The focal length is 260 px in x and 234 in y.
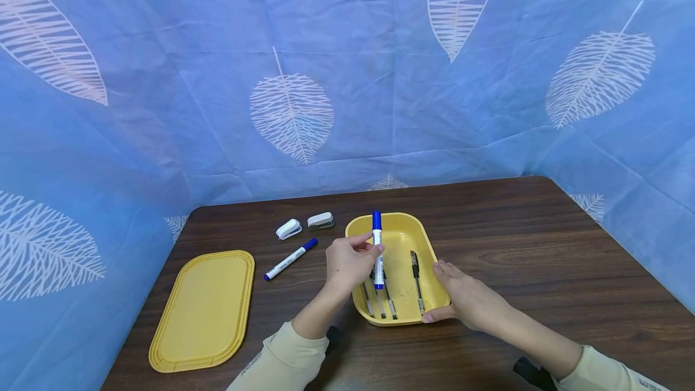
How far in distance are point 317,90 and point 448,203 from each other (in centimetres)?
43.5

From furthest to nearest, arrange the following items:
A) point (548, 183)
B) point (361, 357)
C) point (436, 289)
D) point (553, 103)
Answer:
point (548, 183), point (553, 103), point (436, 289), point (361, 357)

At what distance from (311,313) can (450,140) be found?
1.590 feet

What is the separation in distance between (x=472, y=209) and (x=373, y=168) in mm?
267

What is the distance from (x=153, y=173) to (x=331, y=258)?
462mm

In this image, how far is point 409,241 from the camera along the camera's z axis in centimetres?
57.7

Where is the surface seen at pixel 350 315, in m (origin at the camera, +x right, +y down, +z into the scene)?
(0.021, 0.251, 0.490)

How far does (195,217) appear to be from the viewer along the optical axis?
72.1 centimetres

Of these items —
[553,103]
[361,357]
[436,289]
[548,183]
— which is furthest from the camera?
[548,183]

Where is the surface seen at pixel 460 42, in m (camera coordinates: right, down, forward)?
(0.199, -0.281, 0.426)

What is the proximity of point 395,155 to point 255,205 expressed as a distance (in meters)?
0.418

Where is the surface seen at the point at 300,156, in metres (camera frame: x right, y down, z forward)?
(-0.091, -0.103, 0.601)

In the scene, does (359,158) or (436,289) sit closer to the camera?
(436,289)

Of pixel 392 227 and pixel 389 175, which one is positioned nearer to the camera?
pixel 392 227

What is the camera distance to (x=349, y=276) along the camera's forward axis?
1.170 ft

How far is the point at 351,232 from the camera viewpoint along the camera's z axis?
0.551m

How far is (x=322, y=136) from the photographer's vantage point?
567 mm

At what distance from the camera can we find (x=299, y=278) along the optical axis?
55.6 centimetres

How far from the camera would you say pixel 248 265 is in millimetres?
577

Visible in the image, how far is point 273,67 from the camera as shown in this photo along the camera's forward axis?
45.0 centimetres

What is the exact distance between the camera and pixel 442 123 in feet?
1.776

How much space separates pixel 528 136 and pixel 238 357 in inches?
32.26

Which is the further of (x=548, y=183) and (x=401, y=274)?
(x=548, y=183)
